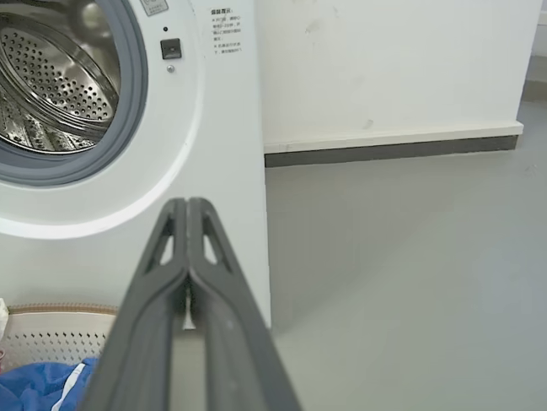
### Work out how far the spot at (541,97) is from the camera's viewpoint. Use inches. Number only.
57.9

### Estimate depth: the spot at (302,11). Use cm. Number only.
98.0

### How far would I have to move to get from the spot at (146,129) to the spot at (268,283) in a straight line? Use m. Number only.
0.289

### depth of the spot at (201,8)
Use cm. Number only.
41.6

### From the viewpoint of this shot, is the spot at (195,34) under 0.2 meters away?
No

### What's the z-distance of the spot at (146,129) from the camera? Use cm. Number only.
50.4

